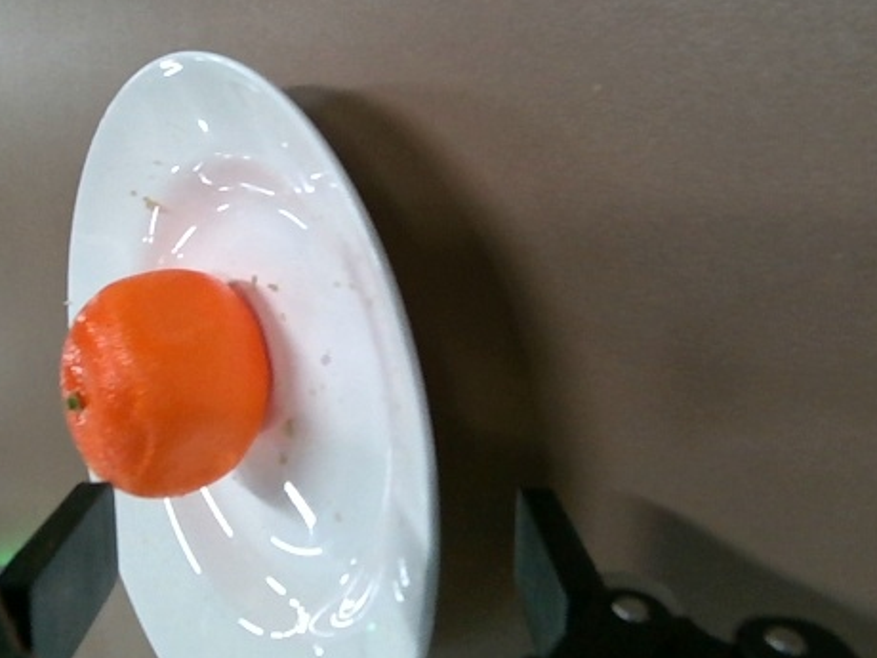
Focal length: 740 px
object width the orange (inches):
3
